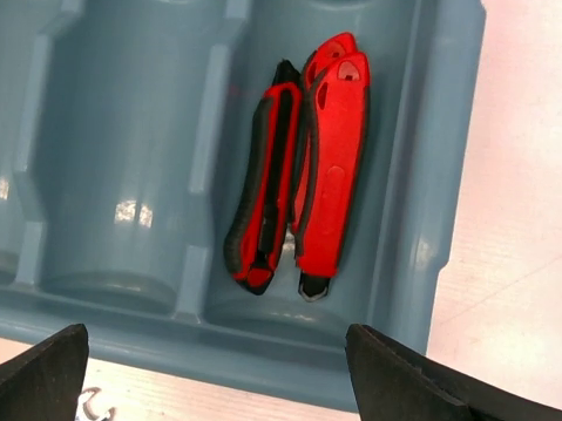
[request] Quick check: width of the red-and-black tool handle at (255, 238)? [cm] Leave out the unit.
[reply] 3.1
